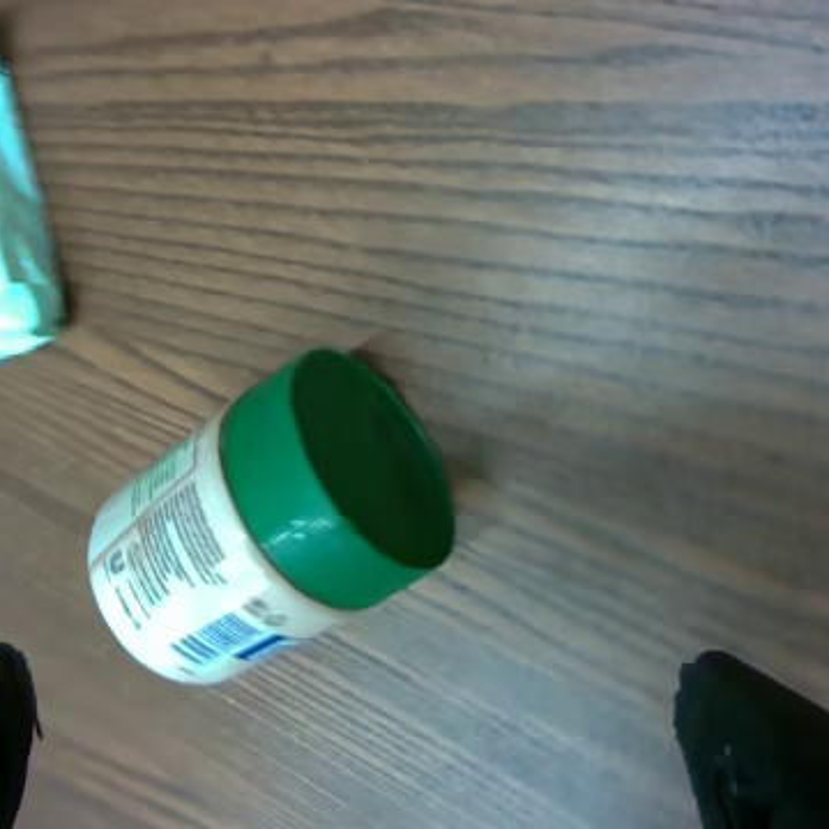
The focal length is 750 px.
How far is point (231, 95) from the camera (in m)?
0.23
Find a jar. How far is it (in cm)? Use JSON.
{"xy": [284, 521], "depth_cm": 16.6}
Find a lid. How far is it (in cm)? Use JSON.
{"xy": [330, 457], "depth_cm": 17.2}
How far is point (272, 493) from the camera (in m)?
0.17
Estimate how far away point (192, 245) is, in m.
0.25
